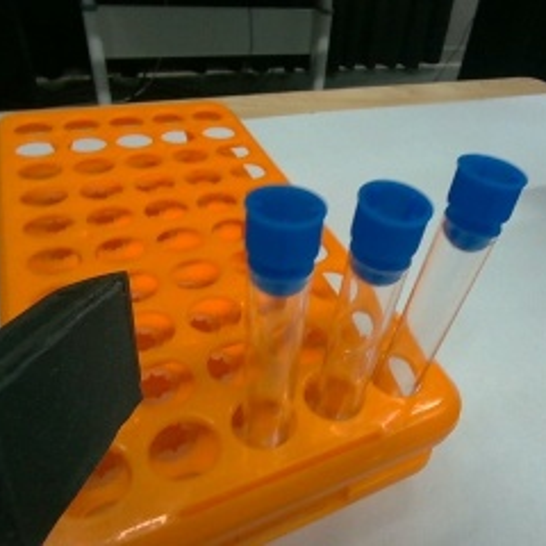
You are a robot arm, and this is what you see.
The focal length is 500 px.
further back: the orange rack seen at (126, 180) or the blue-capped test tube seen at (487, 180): orange rack
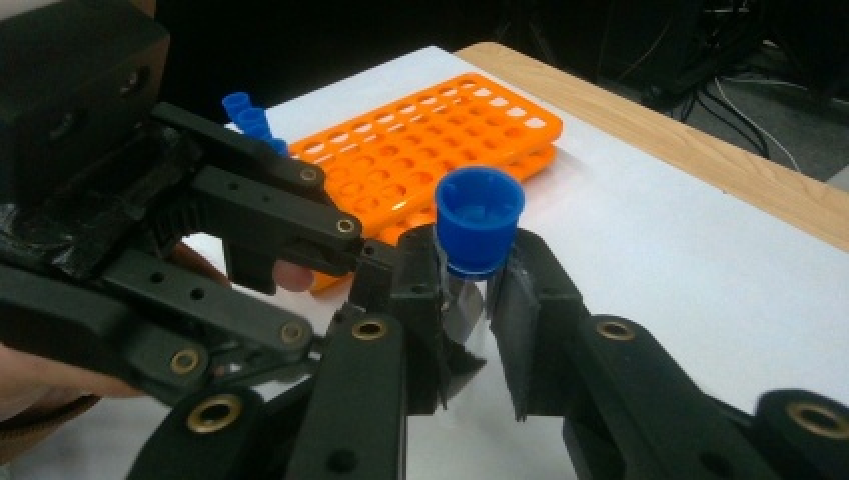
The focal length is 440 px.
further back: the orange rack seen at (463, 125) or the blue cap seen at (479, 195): orange rack
